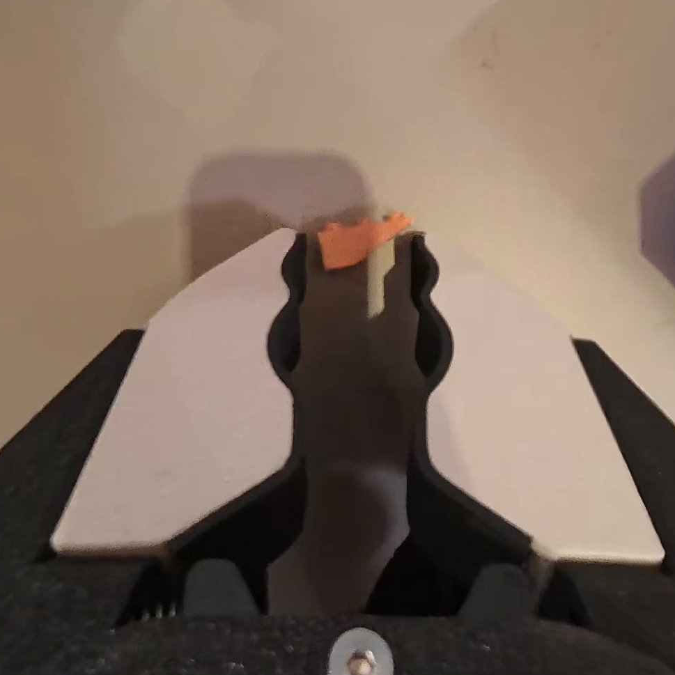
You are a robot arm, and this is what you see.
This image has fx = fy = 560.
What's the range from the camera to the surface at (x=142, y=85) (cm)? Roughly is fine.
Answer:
approximately 15 cm
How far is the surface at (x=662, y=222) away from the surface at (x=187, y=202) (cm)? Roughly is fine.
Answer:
approximately 13 cm
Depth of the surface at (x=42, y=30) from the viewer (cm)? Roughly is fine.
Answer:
approximately 15 cm
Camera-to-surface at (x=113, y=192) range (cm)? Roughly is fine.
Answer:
approximately 15 cm
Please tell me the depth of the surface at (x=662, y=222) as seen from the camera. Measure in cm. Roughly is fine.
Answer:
approximately 14 cm
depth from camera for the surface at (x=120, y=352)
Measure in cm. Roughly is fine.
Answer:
approximately 9 cm
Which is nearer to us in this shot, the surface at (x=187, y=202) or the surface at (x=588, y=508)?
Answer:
the surface at (x=588, y=508)
